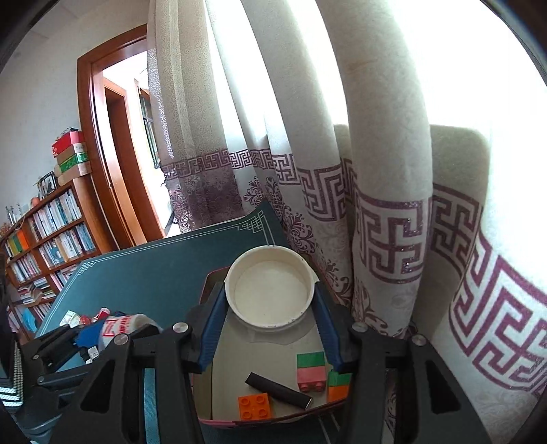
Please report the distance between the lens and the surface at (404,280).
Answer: Estimated at 3.9 inches.
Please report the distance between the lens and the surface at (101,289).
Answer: Estimated at 17.0 inches.
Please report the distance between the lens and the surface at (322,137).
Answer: Estimated at 6.2 inches.
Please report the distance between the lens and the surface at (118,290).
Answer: Estimated at 16.7 inches.
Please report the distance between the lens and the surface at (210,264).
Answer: Estimated at 18.3 inches.
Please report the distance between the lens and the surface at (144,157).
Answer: Estimated at 90.4 inches.
